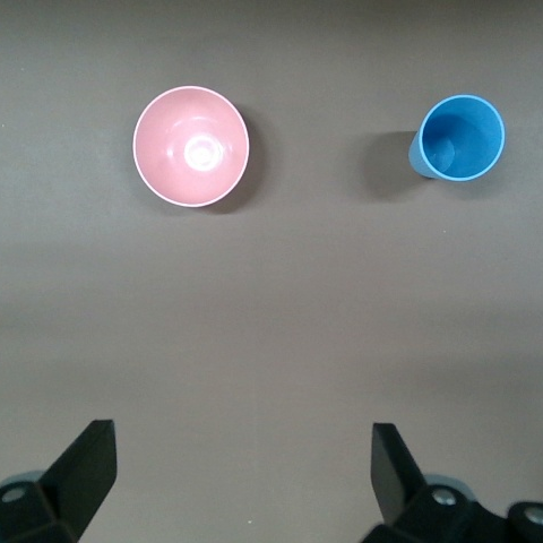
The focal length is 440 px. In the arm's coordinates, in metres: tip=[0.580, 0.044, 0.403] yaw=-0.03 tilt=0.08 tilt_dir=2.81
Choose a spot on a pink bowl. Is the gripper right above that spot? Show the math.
Pink bowl: at (191, 136)
Going straight down, the gripper lands at: (290, 291)
Error right in the image ≈ -0.118 m
Error up in the image ≈ 0.195 m
Image right, in the arm's axes = (cos(yaw), sin(yaw)) = (cos(-0.03), sin(-0.03)) = (1.000, -0.030)
Image up, in the arm's axes = (-sin(yaw), cos(yaw)) = (0.030, 1.000)
Move = error right * image right + error up * image up = -0.118 * (1.000, -0.030) + 0.195 * (0.030, 1.000) = (-0.112, 0.199) m
Goal = tip + move = (0.580, 0.044) + (-0.112, 0.199) = (0.468, 0.243) m
Distance to move = sqrt((-0.112)^2 + 0.199^2) = 0.228 m
Lined up (within 0.02 m)? 0.228 >= 0.02, so no
